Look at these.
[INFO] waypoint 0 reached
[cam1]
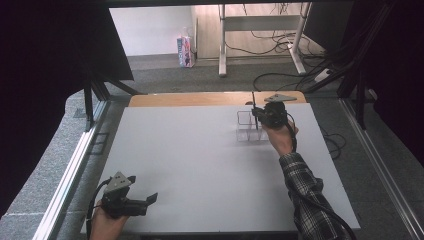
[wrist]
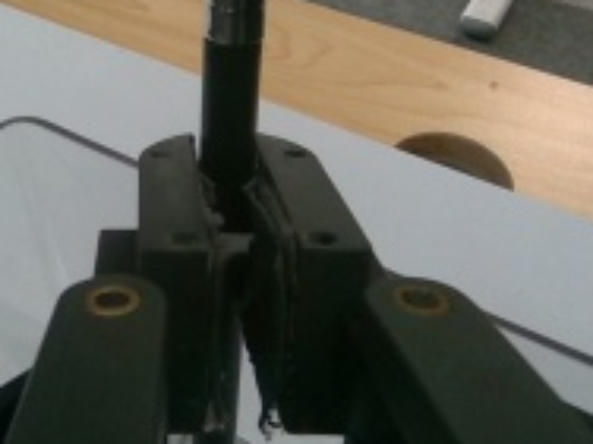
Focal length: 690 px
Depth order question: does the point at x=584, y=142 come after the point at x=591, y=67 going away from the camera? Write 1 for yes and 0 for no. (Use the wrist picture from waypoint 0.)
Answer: 0
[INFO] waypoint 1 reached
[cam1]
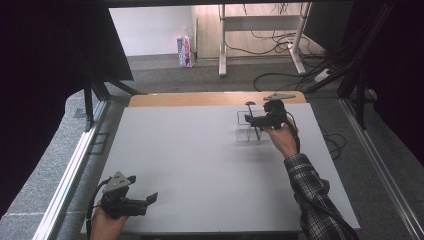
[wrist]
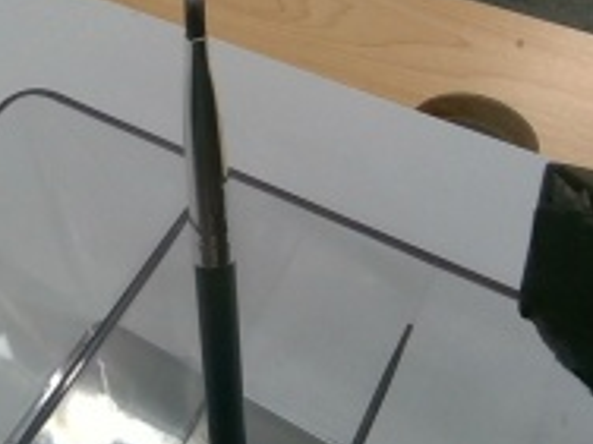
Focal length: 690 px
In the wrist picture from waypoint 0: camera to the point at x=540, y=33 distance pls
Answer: 1.408 metres.
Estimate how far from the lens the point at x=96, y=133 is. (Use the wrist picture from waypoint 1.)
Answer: 0.138 metres.
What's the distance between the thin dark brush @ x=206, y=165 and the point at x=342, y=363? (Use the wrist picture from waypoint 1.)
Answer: 0.110 metres.
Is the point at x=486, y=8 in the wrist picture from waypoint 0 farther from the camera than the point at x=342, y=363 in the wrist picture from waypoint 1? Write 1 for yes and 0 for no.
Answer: 1
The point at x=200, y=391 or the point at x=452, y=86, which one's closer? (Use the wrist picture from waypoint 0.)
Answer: The point at x=200, y=391.
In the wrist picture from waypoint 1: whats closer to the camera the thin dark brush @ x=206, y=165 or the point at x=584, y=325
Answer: The point at x=584, y=325.
